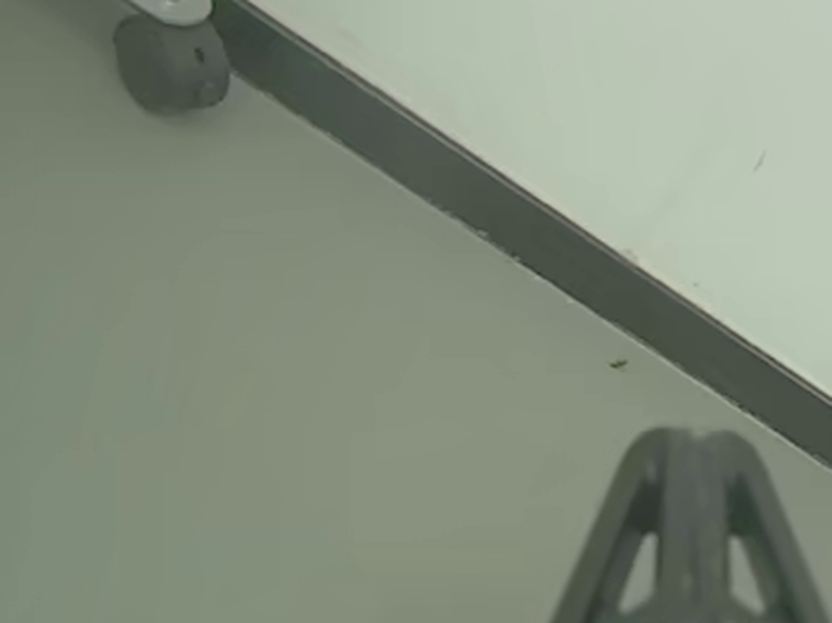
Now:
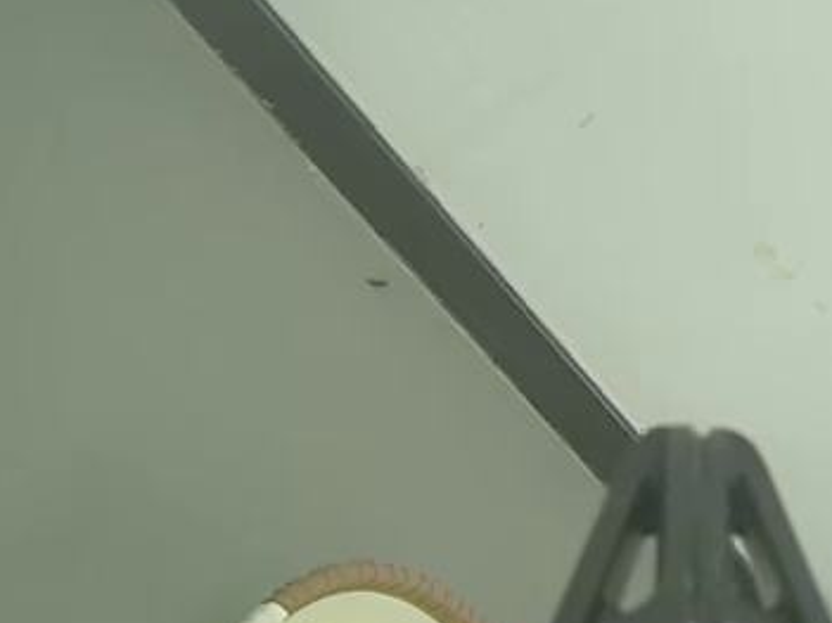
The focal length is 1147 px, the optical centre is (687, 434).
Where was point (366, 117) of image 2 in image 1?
[567, 216]
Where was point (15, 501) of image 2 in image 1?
out of view
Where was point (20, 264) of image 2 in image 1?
[318, 427]
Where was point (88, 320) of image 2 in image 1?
[384, 460]
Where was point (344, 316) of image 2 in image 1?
[595, 399]
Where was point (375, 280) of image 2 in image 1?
[613, 360]
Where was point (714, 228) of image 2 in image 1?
out of view
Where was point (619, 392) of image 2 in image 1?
out of view
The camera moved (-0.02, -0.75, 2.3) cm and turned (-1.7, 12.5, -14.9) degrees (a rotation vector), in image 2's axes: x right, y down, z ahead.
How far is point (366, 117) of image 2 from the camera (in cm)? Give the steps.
In image 1: (567, 216)
Lens distortion: small
Without the rotation = (567, 216) rotated by (1.7, -12.5, 14.9) degrees = (374, 112)
Disparity in x = 374 − 366 = 8 px, too small to triangulate
Depth by eye ≈ 66.7 cm
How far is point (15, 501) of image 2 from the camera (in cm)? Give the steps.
In image 1: out of view, so can't triangulate
Depth by eye ≈ 48.1 cm
